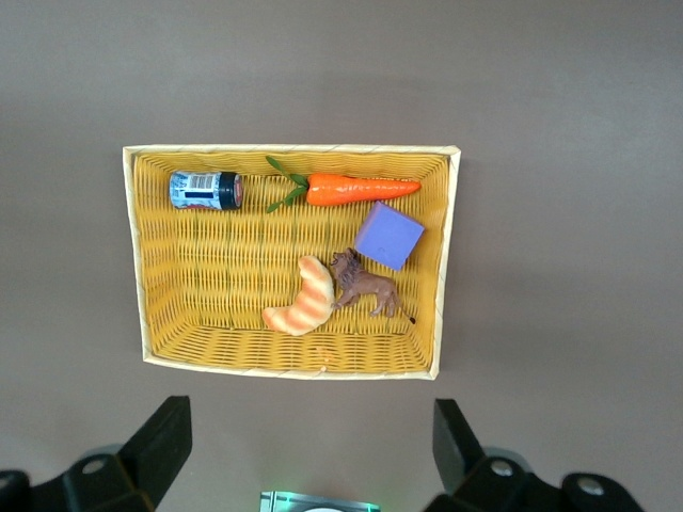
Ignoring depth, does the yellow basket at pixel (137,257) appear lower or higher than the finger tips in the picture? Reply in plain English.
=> In the picture, the yellow basket at pixel (137,257) appears higher than the finger tips.
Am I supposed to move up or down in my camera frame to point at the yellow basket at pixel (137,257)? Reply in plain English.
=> It has to go up to point at the yellow basket at pixel (137,257).
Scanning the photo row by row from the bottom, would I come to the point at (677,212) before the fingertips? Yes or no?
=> No.
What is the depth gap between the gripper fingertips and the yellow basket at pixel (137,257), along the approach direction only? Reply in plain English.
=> 0.349 m forward.
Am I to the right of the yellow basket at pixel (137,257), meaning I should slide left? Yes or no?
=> Yes.
